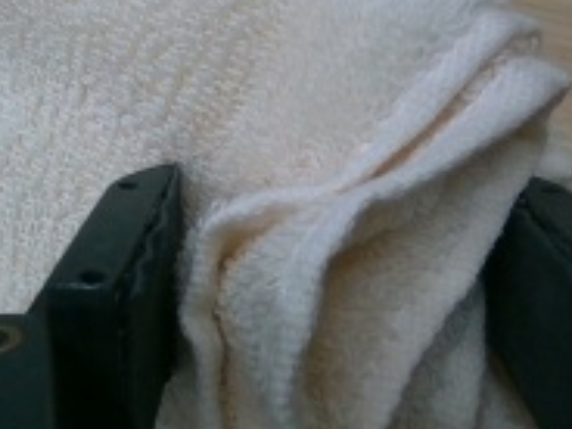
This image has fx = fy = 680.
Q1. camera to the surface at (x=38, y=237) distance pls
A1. ~8.3 cm

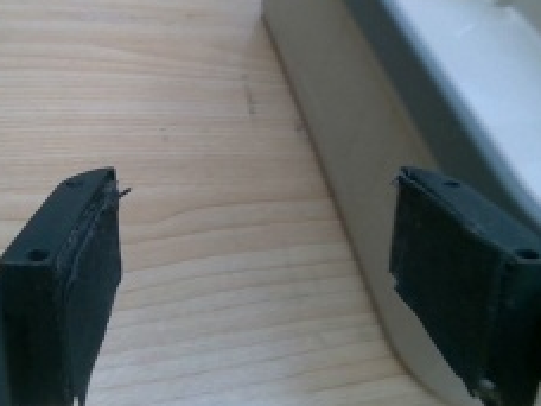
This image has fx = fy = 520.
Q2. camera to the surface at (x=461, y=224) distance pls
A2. ~8.4 cm

